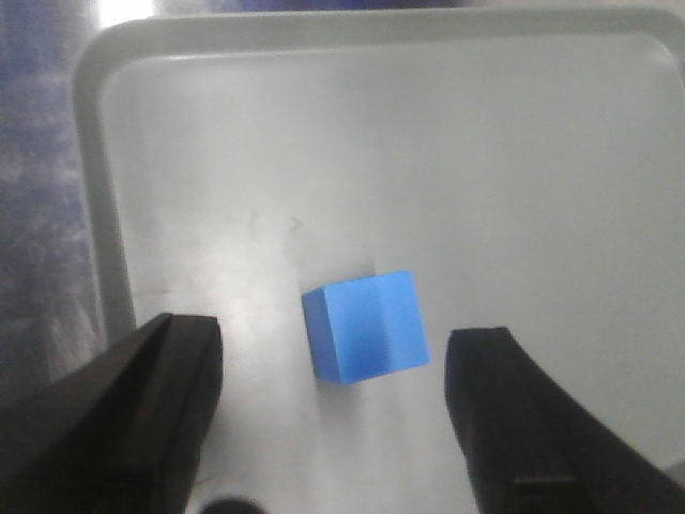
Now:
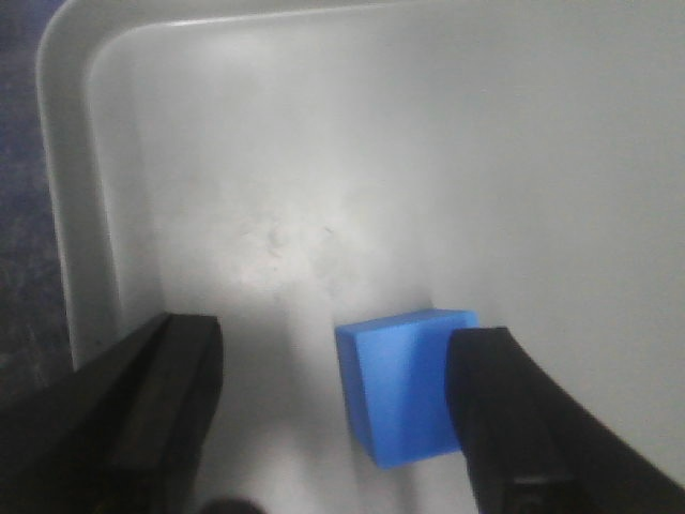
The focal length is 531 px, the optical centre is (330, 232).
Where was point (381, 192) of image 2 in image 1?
[335, 190]
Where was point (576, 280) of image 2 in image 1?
[483, 259]
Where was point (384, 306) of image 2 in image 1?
[340, 278]
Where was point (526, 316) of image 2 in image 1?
[447, 286]
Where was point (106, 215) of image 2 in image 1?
[117, 205]
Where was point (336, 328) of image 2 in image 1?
[304, 294]
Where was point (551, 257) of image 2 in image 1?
[464, 242]
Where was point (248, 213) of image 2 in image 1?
[232, 205]
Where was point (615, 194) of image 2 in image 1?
[509, 196]
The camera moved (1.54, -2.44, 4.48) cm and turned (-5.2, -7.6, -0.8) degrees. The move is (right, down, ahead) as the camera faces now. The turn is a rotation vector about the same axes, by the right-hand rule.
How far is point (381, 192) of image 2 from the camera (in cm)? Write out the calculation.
Same point in image 1: (335, 190)
Lens distortion: small
With the camera's turn undone = (335, 190) rotated by (5.2, 7.6, 0.8) degrees = (407, 141)
Disparity in y = 141 - 192 = -51 px
Pixels from centre = 141 - 232 = -91 px
Depth = (focal length * move down - pixels from centre * move ahead) / disparity = (531 * (-2.44) - (-91) * 4.48) / (-51) = (-1295.64 - (-407.68)) / (-51) = -887.96 / (-51) = 17.4 cm
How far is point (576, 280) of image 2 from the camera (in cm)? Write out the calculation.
Same point in image 1: (483, 259)
Lens distortion: small
With the camera's turn undone = (483, 259) rotated by (5.2, 7.6, 0.8) degrees = (563, 214)
Disparity in y = 214 - 280 = -66 px
Pixels from centre = 214 - 232 = -18 px
Depth = (focal length * move down - pixels from centre * move ahead) / disparity = (531 * (-2.44) - (-18) * 4.48) / (-66) = (-1295.64 - (-80.64)) / (-66) = -1215 / (-66) = 18.4 cm
